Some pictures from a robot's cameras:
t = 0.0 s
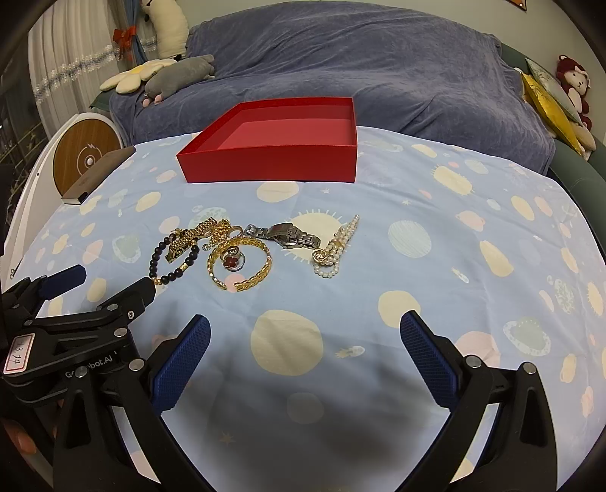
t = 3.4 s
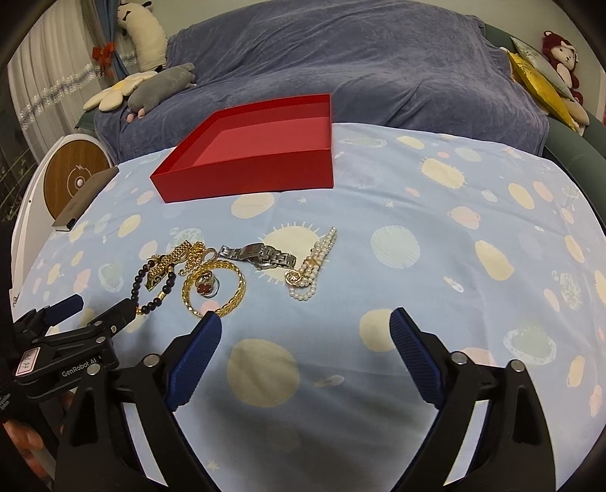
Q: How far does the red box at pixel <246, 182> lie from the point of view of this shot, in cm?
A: about 25.6 cm
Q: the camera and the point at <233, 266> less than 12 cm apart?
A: nope
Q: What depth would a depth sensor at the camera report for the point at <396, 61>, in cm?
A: about 75.0 cm
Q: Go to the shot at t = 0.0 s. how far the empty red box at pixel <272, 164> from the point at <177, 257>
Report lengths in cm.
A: about 15.2 cm
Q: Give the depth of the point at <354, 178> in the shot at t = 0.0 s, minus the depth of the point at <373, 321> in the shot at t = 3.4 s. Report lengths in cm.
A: 10.9 cm
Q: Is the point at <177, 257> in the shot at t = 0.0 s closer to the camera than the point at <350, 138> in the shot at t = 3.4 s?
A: yep
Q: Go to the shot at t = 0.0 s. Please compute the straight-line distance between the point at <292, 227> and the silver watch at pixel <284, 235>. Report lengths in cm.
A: about 1.1 cm
